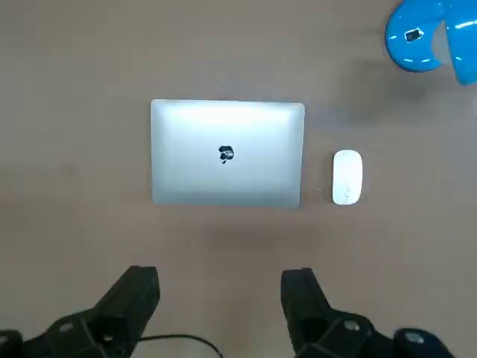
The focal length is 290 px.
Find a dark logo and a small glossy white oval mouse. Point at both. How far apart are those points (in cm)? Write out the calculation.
Dark logo: pixel (226, 154), depth ~ 58.0 cm
Small glossy white oval mouse: pixel (346, 176), depth ~ 58.0 cm
Difference in the image plane ~ 24.4 cm
Depth difference = 58.0 - 58.0 = 0.0 cm
Total distance = sqrt(difference in the image plane**2 + depth difference**2) = sqrt(24.4**2 + 0.0**2) = 24.4 cm
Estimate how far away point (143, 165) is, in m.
0.59
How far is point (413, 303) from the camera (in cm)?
63.1
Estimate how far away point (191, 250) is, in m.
0.62
